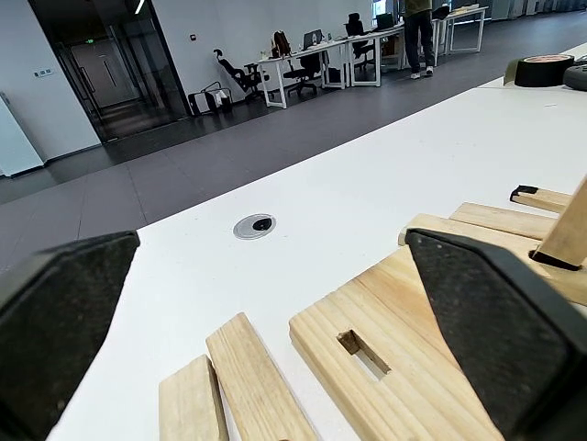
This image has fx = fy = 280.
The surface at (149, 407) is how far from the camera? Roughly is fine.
around 208 mm
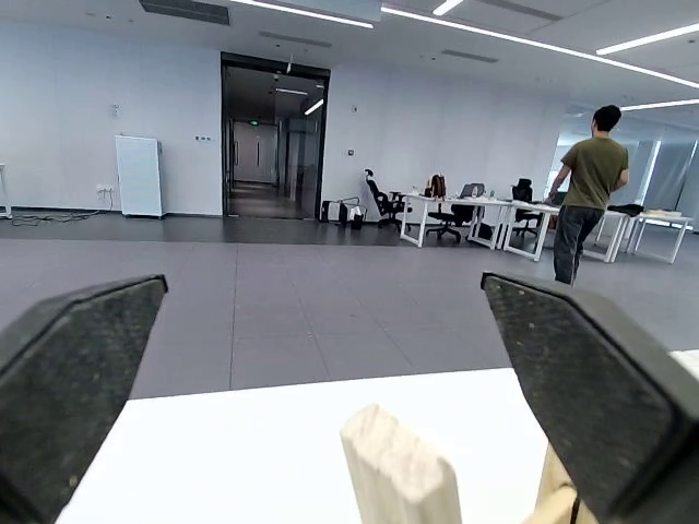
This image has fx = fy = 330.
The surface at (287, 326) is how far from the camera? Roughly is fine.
around 1915 mm
